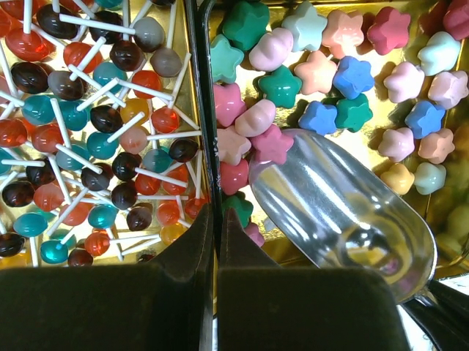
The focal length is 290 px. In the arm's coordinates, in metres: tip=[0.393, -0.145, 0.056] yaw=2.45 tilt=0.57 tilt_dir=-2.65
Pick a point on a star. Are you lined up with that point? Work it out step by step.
Star: pixel (306, 25)
Where the gripper would land: (216, 197)
Gap right in the picture ≈ 0.051 m
Gap up in the picture ≈ 0.093 m
Picture right, in the arm's axes = (cos(yaw), sin(yaw)) = (cos(2.45), sin(2.45)) = (-0.770, 0.638)
Picture up, in the arm's axes = (-sin(yaw), cos(yaw)) = (-0.638, -0.770)
Move = gap right * picture right + gap up * picture up = 0.051 * (-0.770, 0.638) + 0.093 * (-0.638, -0.770) = (-0.099, -0.039) m
Target = tip + move = (0.393, -0.145) + (-0.099, -0.039) = (0.294, -0.184) m
Length of the move = sqrt((-0.099)^2 + (-0.039)^2) = 0.106 m
Lined up (within 0.02 m)? 0.106 >= 0.02, so no
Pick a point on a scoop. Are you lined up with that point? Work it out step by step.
Scoop: pixel (330, 204)
Where the gripper would land: (216, 197)
Gap right in the picture ≈ 0.061 m
Gap up in the picture ≈ -0.001 m
Picture right, in the arm's axes = (cos(yaw), sin(yaw)) = (cos(2.45), sin(2.45)) = (-0.770, 0.638)
Picture up, in the arm's axes = (-sin(yaw), cos(yaw)) = (-0.638, -0.770)
Move = gap right * picture right + gap up * picture up = 0.061 * (-0.770, 0.638) + (-0.001) * (-0.638, -0.770) = (-0.046, 0.040) m
Target = tip + move = (0.393, -0.145) + (-0.046, 0.040) = (0.347, -0.105) m
Length of the move = sqrt((-0.046)^2 + 0.040^2) = 0.061 m
Lined up (within 0.02 m)? 0.061 >= 0.02, so no
